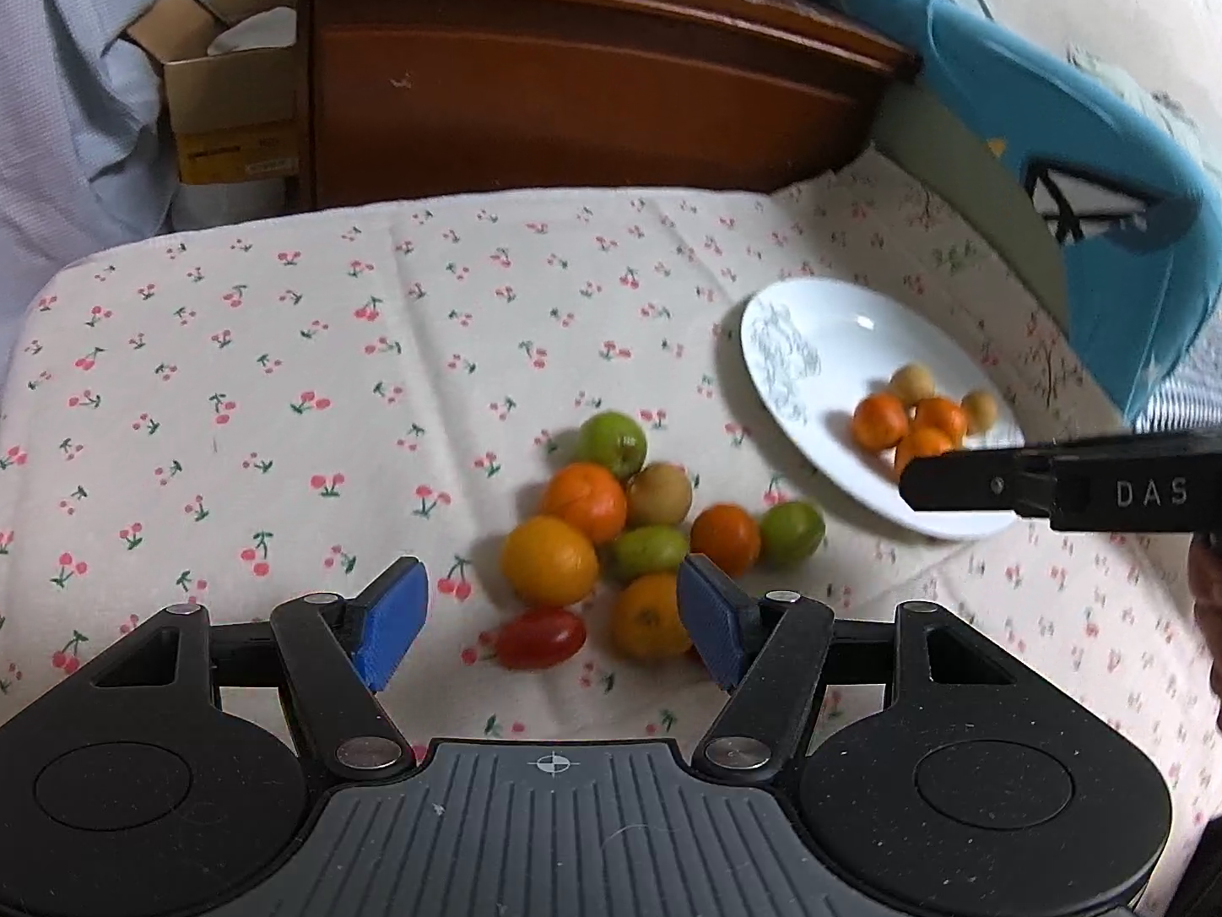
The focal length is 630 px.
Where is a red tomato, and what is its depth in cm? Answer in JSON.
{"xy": [542, 637], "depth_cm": 20.4}
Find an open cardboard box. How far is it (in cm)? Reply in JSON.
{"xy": [233, 86], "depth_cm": 44.6}
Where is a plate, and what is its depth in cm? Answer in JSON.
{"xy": [832, 358], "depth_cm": 35.8}
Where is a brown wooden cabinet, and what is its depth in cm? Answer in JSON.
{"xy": [578, 79], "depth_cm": 40.0}
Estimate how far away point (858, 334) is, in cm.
38.0
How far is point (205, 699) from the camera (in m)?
0.07
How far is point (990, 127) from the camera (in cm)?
34.3
